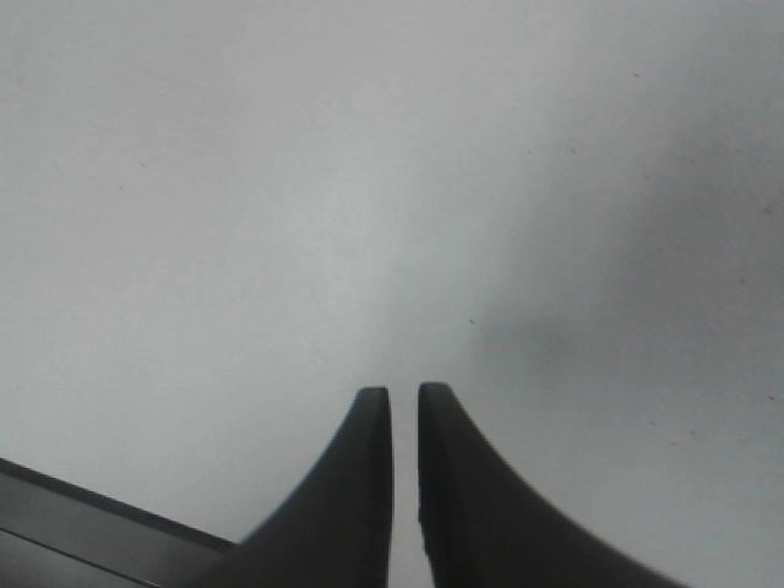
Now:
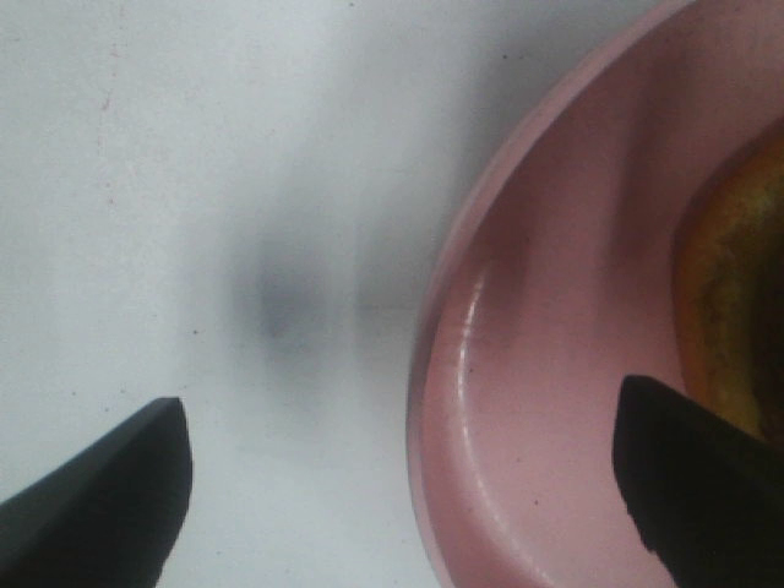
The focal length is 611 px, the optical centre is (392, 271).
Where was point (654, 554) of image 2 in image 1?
on the gripper
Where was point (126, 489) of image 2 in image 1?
on the gripper
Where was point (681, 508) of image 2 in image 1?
on the gripper
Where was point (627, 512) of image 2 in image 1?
on the gripper
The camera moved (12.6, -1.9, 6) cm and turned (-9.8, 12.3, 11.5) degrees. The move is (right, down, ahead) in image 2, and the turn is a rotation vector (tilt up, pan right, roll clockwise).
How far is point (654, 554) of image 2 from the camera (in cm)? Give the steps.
Match in image 1: it moves with the camera, so can't triangulate
Depth ≈ 10.2 cm
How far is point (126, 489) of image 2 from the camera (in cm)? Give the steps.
Match in image 1: it moves with the camera, so can't triangulate
Depth ≈ 9.8 cm
